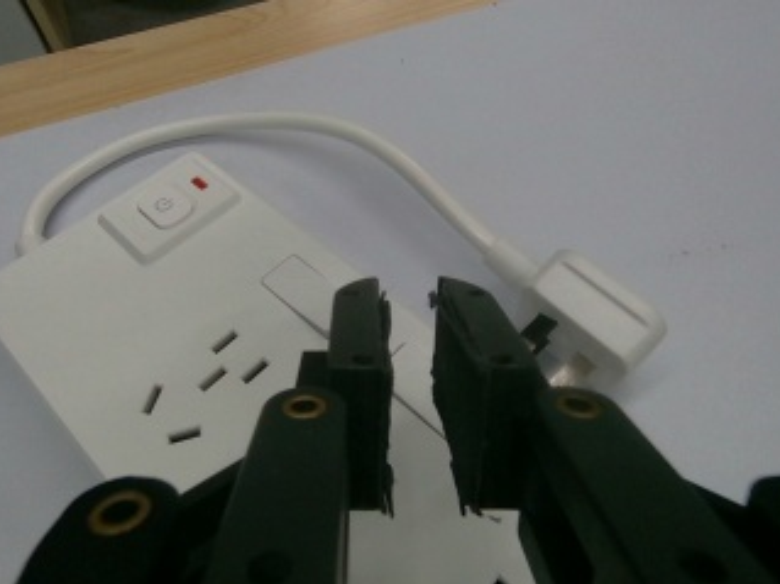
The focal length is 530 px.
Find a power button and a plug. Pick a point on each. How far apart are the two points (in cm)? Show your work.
Power button: at (167, 206), depth: about 16.9 cm
Plug: at (595, 333), depth: about 13.9 cm
Difference across the image: about 12.8 cm
Depth difference = 16.9 - 13.9 = 3.0 cm
Distance = sqrt(difference across the image^2 + depth difference^2) = sqrt(12.8^2 + 3.0^2) = 13.1 cm
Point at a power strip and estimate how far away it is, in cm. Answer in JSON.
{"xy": [155, 316], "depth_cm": 15.0}
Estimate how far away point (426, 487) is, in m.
0.12
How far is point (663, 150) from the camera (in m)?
0.22
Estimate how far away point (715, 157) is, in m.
0.22
